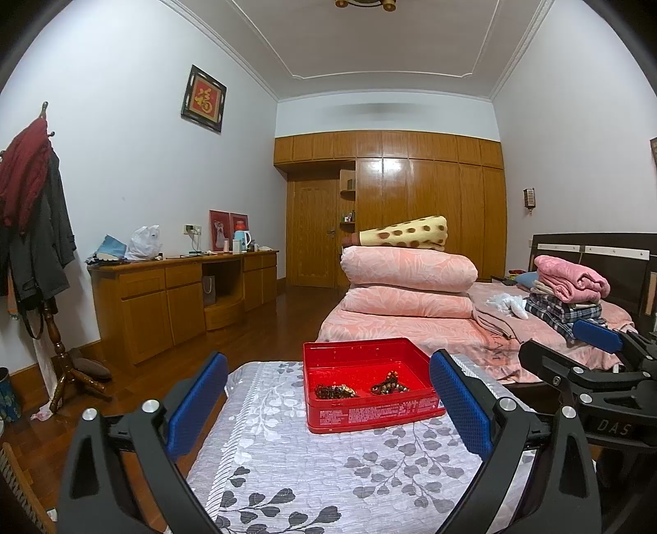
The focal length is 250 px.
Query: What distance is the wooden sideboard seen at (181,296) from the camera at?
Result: 154.4 centimetres.
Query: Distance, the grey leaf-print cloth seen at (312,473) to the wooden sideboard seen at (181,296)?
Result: 164.0 centimetres.
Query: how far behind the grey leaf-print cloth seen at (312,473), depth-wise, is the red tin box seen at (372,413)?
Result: 8.7 centimetres.
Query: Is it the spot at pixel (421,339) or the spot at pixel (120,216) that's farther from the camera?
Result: The spot at pixel (120,216).
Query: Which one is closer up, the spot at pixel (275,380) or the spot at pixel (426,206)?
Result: The spot at pixel (275,380).
